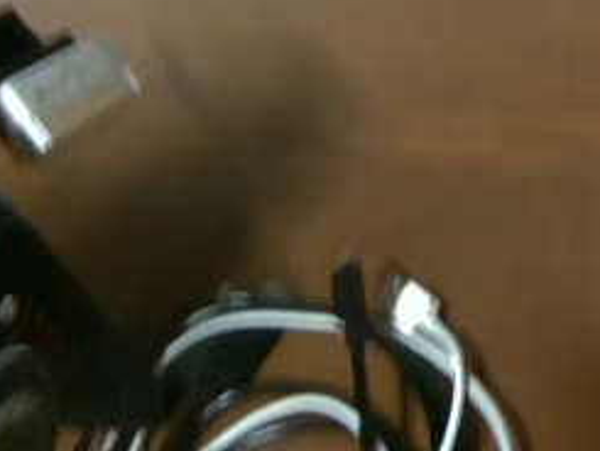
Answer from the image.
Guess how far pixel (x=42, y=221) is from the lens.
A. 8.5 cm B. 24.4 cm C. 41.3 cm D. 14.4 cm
C
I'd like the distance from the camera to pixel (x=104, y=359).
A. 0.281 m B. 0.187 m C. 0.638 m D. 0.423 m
A
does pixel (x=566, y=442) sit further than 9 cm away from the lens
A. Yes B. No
A
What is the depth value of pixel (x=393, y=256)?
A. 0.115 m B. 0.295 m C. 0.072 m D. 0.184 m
B
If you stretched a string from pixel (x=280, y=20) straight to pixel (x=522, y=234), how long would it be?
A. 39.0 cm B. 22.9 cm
B
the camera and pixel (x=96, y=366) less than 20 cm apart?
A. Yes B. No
B
